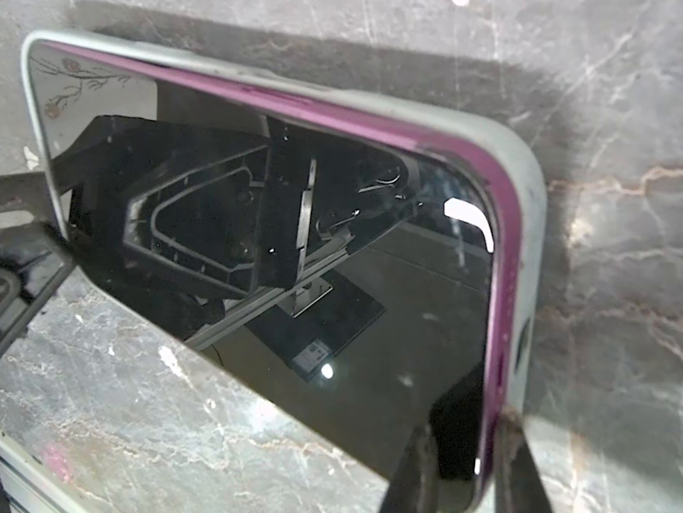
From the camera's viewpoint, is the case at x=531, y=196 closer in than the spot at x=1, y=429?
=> yes
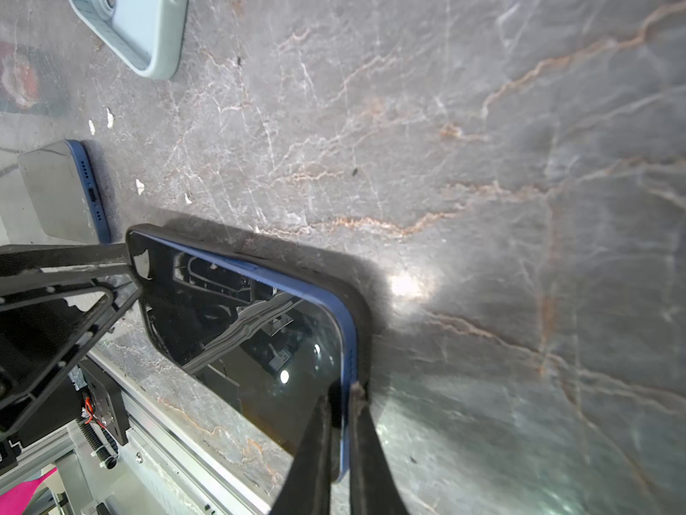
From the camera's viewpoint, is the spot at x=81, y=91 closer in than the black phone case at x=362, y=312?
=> no
